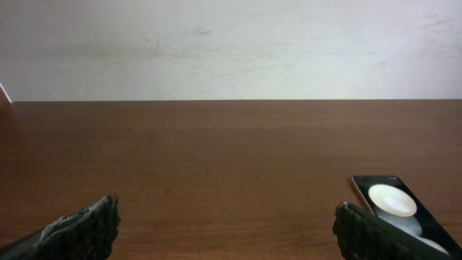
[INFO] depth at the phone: 312 millimeters
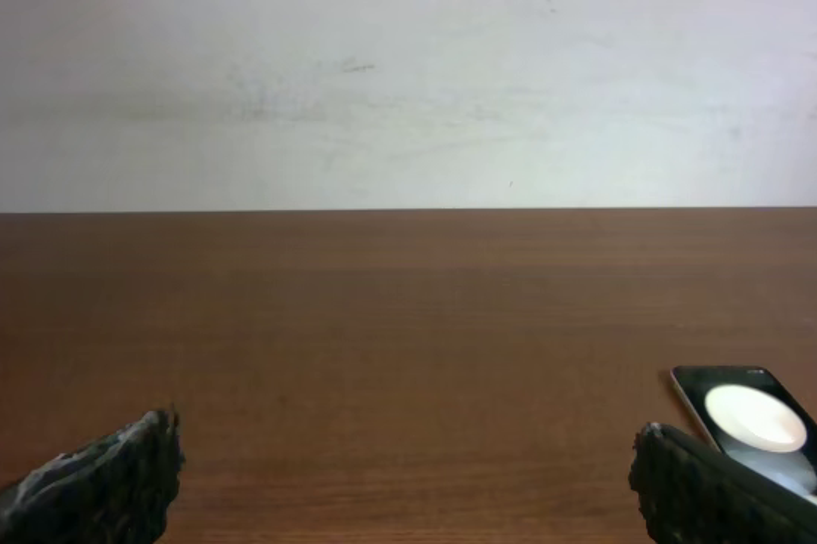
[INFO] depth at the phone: 308 millimeters
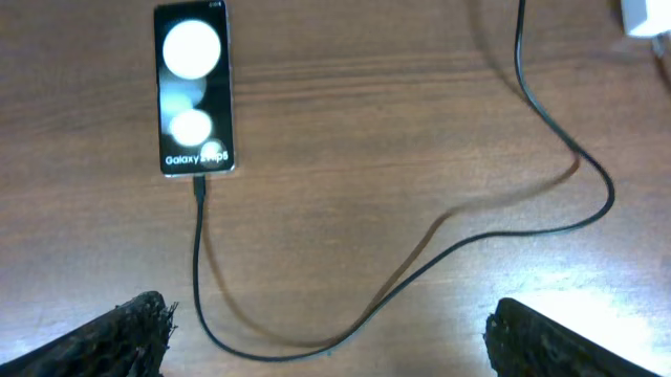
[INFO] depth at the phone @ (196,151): 318 millimeters
